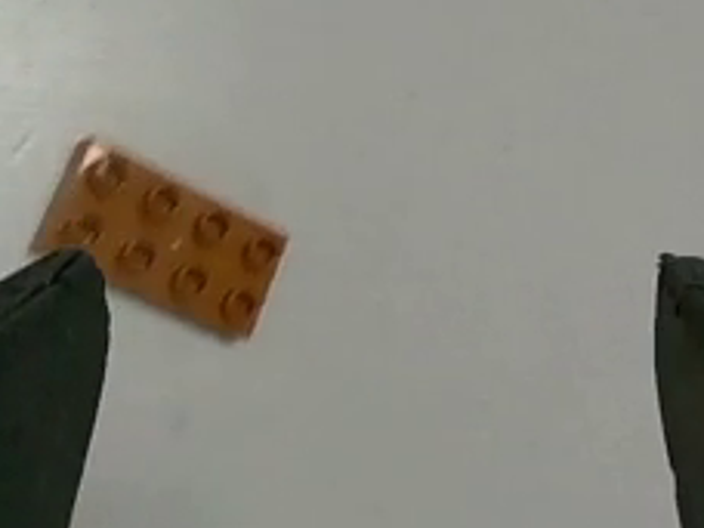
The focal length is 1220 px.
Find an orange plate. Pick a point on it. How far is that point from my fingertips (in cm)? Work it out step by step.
Where the fingertips would meet: at (374, 281), depth: about 14.9 cm
Orange plate: at (177, 248), depth: about 32.5 cm
Forward = object depth - fingertip depth = 32.5 - 14.9 = 17.6 cm
Right of the fingertips: about -5.9 cm
Down from the fingertips: about 1.1 cm
Total distance = sqrt(forward^2 + right^2 + down^2) = sqrt(17.6^2 + (-5.9)^2 + 1.1^2) = 18.6 cm
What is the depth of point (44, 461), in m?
0.128
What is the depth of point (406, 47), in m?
0.383
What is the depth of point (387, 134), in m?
0.376
